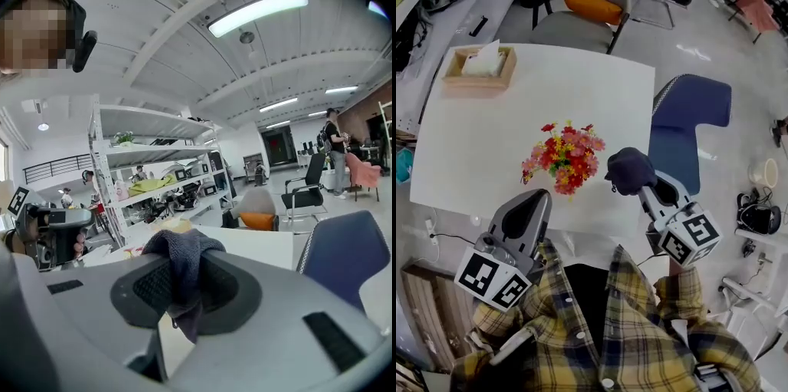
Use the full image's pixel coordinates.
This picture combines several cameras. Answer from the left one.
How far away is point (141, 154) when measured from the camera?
114.5cm

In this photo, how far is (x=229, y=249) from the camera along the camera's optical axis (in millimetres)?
431

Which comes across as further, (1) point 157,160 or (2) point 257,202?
(1) point 157,160

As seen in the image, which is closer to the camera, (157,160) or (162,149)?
(162,149)

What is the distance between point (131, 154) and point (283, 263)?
4.198ft

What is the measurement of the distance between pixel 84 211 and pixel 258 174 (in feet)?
15.58

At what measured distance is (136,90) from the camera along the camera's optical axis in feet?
4.36

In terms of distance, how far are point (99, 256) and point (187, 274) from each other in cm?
199.6

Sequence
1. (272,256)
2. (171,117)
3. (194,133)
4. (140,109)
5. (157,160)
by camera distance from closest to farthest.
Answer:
(272,256) < (140,109) < (171,117) < (157,160) < (194,133)

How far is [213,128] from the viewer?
2.05 meters

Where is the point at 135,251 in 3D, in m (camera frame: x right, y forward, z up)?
(-0.153, 0.256, -0.143)

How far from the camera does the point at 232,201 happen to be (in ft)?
7.39

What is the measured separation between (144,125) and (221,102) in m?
2.80

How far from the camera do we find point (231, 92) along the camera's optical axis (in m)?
2.11

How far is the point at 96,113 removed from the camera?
615mm

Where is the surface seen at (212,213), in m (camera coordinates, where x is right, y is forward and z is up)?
(0.368, 2.555, -0.384)

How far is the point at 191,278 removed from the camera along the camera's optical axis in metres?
0.09

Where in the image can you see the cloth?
(183, 249)
